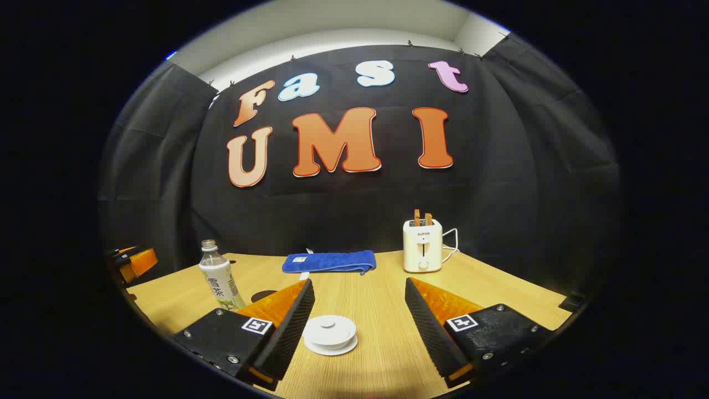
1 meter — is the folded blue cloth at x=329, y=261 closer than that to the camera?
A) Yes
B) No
A)
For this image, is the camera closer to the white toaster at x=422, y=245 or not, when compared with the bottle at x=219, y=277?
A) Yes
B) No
B)
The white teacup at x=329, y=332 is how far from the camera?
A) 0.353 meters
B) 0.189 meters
B)
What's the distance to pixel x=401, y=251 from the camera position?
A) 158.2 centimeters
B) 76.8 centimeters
B)
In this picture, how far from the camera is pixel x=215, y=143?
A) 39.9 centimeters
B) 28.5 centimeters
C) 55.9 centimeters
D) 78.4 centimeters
D)
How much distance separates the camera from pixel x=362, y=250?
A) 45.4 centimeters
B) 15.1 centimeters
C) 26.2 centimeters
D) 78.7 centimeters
D)
